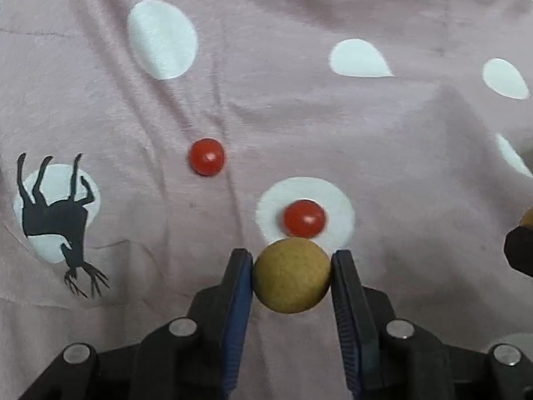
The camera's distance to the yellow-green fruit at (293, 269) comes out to 11 centimetres.
